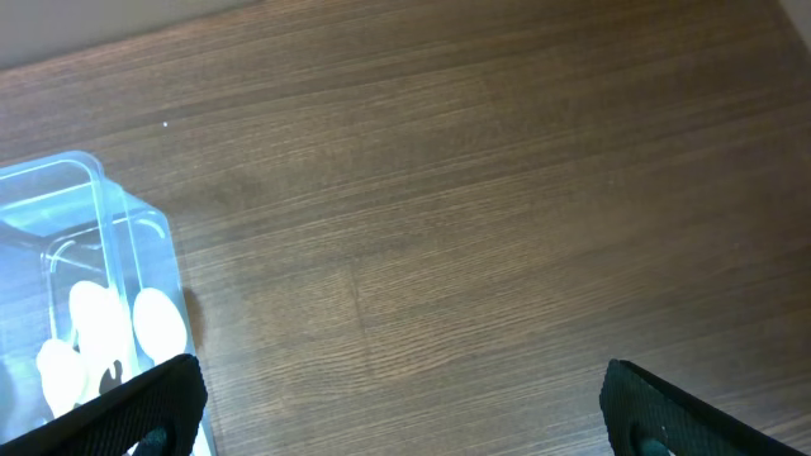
How far ahead along the tool axis is the white spoon @ x=159, y=324 from the TCP, in cm? Digits only.

18.8

how far left or right do the fingers have to go to be in line with the white spoon @ x=159, y=324
[cm]

19.3 to the left

